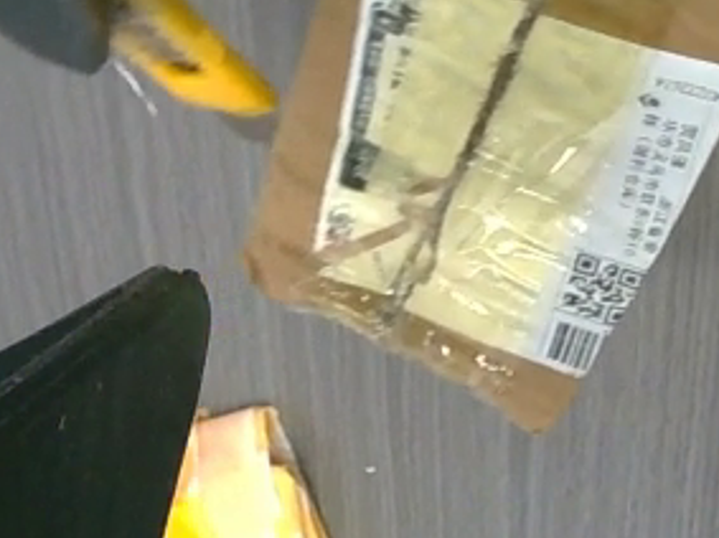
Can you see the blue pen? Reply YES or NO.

NO

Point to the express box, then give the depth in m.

<539, 49>, 0.17 metres

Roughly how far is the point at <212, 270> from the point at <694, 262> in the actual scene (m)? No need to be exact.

approx. 0.18 metres

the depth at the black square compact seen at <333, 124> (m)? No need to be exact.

I can't find the black square compact in this picture.

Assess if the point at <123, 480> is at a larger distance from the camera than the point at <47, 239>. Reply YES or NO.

NO

